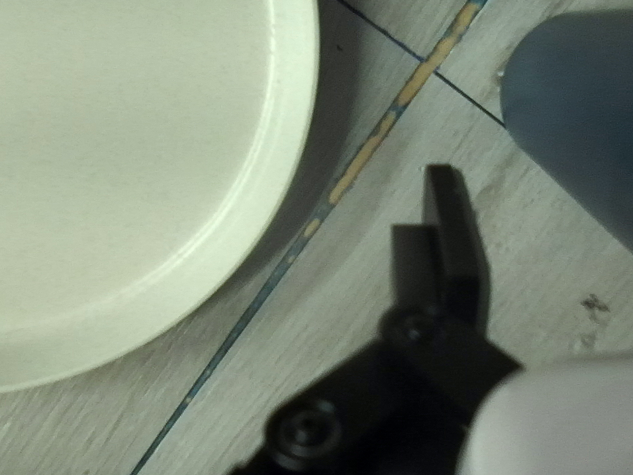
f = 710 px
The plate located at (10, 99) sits twenty-six centimetres from the camera.
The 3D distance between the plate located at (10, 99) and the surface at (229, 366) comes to thirteen centimetres.
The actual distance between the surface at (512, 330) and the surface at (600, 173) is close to fifteen centimetres.
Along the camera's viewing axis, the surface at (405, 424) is eleven centimetres out.
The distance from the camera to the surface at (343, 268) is thirty centimetres.
